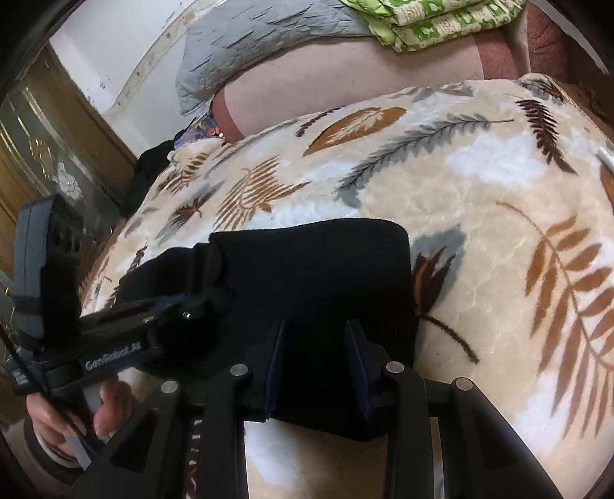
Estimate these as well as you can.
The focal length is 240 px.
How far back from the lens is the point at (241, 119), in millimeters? 528 mm
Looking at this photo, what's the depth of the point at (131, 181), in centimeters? 69.9 cm
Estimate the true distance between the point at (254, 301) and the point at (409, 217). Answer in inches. 5.2 in
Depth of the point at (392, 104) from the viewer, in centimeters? 31.0 cm
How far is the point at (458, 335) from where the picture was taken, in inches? 4.4 in
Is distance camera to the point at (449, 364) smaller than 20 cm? Yep
